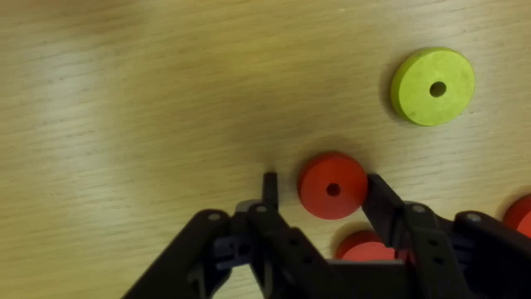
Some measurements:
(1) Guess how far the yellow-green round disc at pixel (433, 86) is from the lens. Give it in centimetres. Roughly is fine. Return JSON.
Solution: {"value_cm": 15}
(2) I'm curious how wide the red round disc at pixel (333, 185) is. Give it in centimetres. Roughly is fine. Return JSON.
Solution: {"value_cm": 4}
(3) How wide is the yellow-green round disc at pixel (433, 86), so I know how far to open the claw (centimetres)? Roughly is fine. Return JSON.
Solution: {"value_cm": 4}
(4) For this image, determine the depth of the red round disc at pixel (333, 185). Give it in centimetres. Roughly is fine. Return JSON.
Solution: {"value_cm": 16}
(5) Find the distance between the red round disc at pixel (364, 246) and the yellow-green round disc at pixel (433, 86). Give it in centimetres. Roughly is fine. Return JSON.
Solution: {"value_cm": 9}
